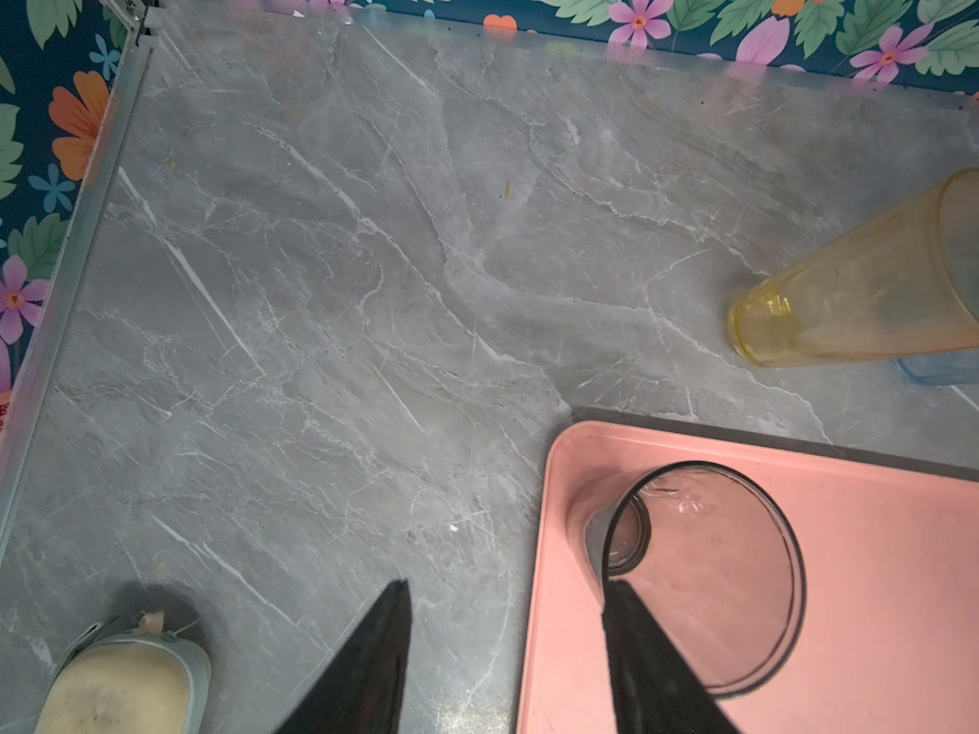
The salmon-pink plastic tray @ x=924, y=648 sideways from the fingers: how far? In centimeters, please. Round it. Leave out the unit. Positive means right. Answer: 29
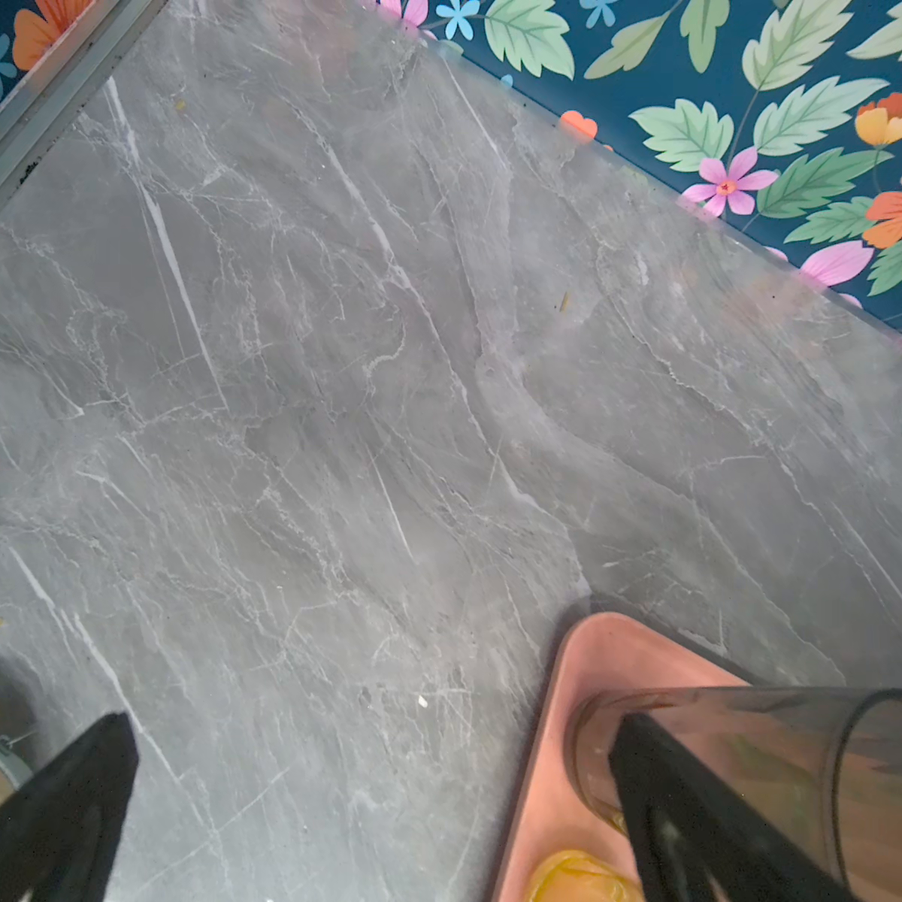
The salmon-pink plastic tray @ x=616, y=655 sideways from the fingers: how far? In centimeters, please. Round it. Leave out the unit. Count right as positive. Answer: 13
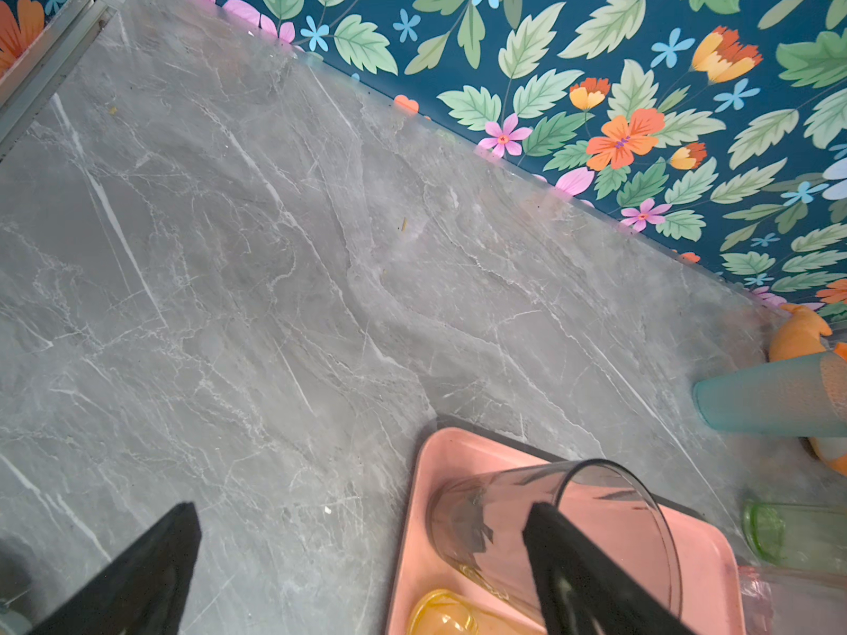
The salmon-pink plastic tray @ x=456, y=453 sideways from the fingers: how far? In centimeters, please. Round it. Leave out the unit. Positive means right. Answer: 7
